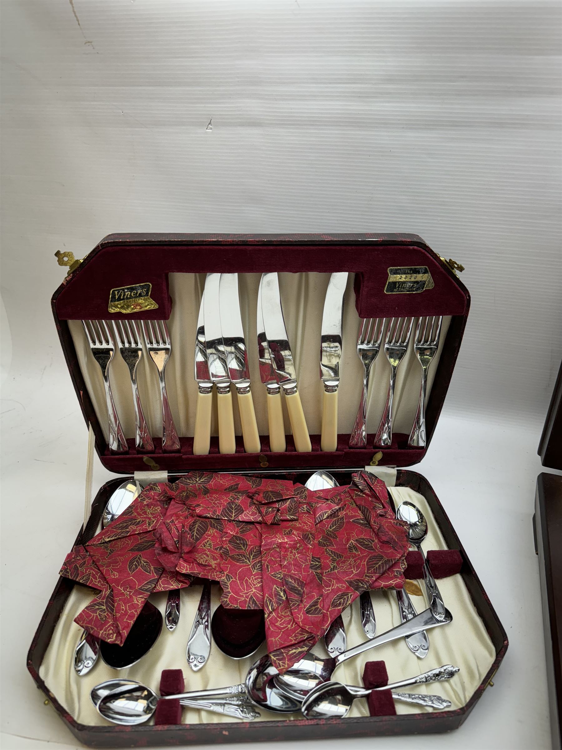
Prompt: Which sits further from the lens, the silver fork located at <133, 361> or the serving spoon located at <321, 666>?
Response: the silver fork

Prompt: How far would I have to move to get from the red patterned tissue paper located at <246, 553> to the case lid located at <178, 302> in a straight line? Use mm. Roughly is fine.
Response: approx. 299 mm

Prompt: So how long's the red patterned tissue paper located at <246, 553>? Use mm. Roughly is fine.
Response: approx. 386 mm

Prompt: What is the true 3D distance from the serving spoon located at <321, 666> to the table knife located at <332, 357>? Use mm. Roughly is fine.
Response: approx. 348 mm

